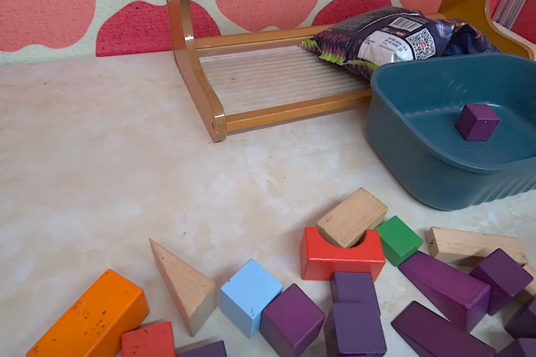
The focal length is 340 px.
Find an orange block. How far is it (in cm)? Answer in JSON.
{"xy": [77, 348], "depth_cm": 18.8}
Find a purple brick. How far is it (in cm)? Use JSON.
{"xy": [455, 292], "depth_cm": 24.6}
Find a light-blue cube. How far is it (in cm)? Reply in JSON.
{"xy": [251, 290], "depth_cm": 22.0}
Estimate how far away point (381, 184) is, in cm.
34.3
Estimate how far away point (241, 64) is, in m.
0.472
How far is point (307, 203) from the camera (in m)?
0.316
